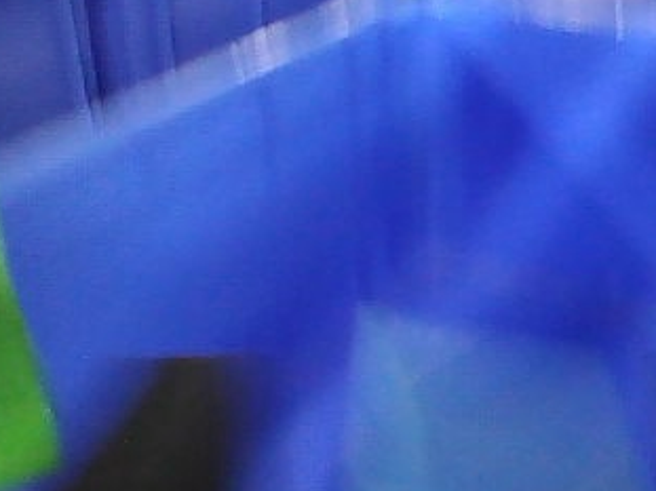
does the point at (x=328, y=165) sit closer to the lens than the point at (x=216, y=184) does Nope.
How far would I have to move to get from the point at (x=216, y=184) to the point at (x=328, y=165) in a straight line (inches)? About 3 inches.
I want the one farther from the camera, the point at (x=589, y=150) or the point at (x=226, y=5). The point at (x=226, y=5).
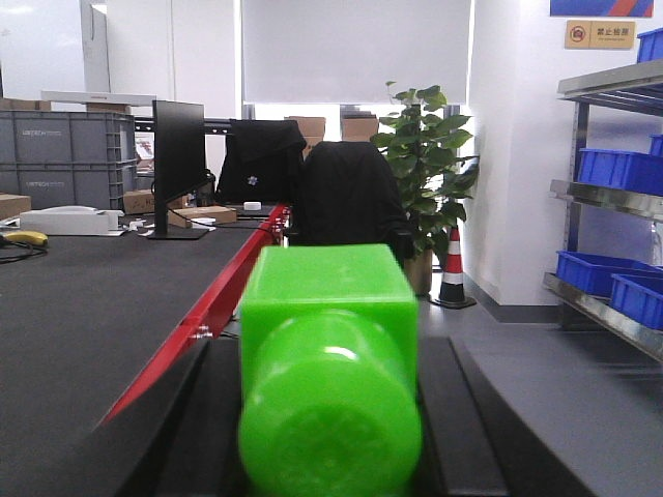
does the point at (x=541, y=264) sit closer to the lens than the point at (x=319, y=376) does Nope.
How far would I have to move to get from the point at (x=330, y=409) to the point at (x=393, y=193) in a straight line (inches)? About 102 inches.
I want the one farther from the camera, the point at (x=257, y=177) or the point at (x=281, y=288). The point at (x=257, y=177).
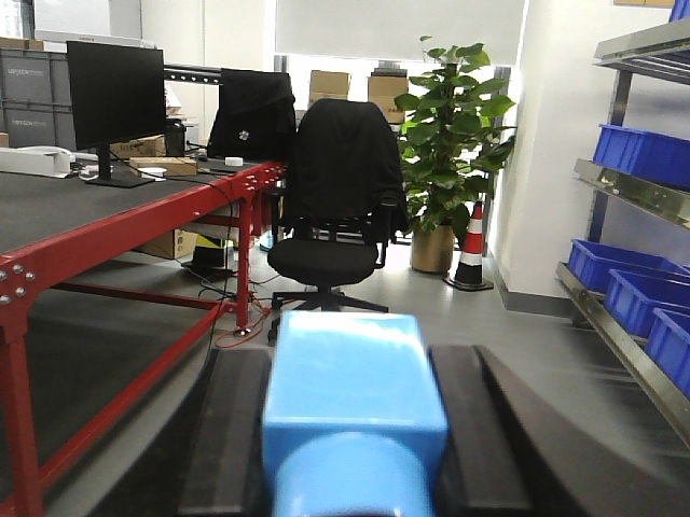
does the point at (x=105, y=441) sit closer to the lens than the point at (x=616, y=231) does Yep.
How far would I have to move to get from the point at (x=287, y=265) to the point at (x=616, y=231) in a straight line (inches)? About 63 inches.
I want the one farther from the camera, the point at (x=331, y=352) or the point at (x=238, y=193). The point at (x=238, y=193).
